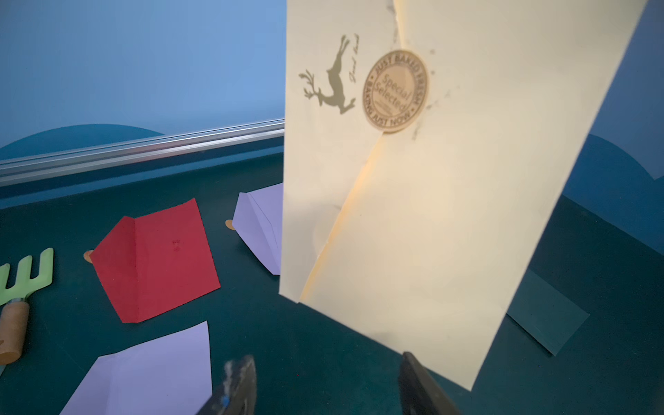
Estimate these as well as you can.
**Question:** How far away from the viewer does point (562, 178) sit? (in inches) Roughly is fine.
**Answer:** 3 inches

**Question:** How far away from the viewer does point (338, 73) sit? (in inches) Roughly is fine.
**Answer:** 4 inches

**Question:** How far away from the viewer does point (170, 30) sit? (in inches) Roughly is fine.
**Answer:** 15 inches

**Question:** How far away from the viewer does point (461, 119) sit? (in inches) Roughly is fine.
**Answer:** 3 inches

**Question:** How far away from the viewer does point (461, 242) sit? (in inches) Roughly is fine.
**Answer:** 4 inches

